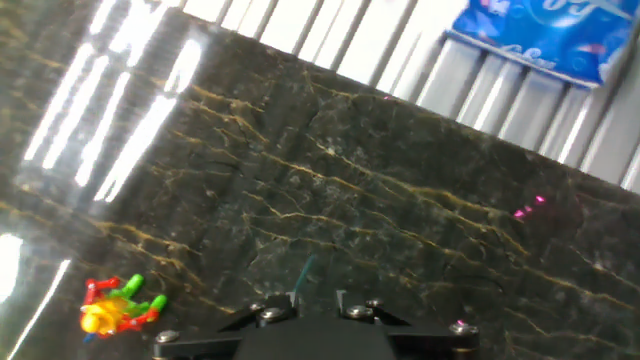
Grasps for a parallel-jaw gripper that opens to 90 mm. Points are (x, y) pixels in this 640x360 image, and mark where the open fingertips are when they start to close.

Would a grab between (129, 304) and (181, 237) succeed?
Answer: No

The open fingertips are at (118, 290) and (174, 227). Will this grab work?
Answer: No

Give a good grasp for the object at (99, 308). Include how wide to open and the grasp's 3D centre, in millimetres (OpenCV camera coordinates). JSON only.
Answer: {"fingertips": [[97, 282], [137, 345]], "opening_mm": 56, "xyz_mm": [-152, 102, 336]}

